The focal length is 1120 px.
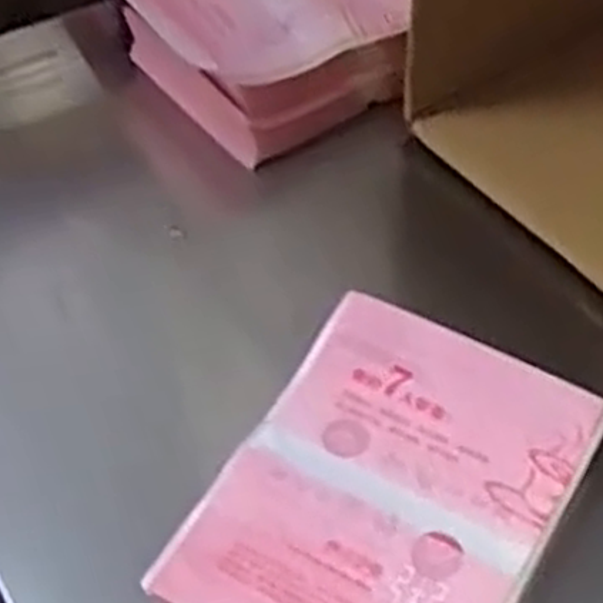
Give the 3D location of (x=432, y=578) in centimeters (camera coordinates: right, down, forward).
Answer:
(5.0, 10.4, 41.4)

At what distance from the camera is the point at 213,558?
16.54 inches

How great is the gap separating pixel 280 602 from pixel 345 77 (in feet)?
0.97

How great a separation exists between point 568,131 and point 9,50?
11.95 inches

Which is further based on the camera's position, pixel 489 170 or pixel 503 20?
pixel 503 20

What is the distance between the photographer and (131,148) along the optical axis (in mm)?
682

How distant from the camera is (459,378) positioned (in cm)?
47.1

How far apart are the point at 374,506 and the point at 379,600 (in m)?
0.04

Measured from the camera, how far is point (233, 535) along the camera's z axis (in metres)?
0.43

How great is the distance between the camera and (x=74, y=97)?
65.8cm

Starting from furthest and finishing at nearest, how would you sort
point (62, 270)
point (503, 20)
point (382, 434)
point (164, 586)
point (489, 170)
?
point (62, 270), point (503, 20), point (489, 170), point (382, 434), point (164, 586)

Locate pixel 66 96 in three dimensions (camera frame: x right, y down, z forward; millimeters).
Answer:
(-135, -117, 657)

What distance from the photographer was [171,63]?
0.62m

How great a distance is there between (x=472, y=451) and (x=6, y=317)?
45.2 cm

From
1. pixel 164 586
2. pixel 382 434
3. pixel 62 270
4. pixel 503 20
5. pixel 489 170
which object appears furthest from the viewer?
pixel 62 270

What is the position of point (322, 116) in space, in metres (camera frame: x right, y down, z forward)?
(0.011, -0.097, 0.598)

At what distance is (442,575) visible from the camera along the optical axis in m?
0.41

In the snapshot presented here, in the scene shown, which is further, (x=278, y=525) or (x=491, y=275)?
(x=491, y=275)

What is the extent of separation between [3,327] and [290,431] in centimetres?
40.8

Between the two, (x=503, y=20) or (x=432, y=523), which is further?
(x=503, y=20)

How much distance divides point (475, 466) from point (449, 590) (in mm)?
60

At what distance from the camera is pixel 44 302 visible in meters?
0.80

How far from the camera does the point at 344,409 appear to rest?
46.6 cm
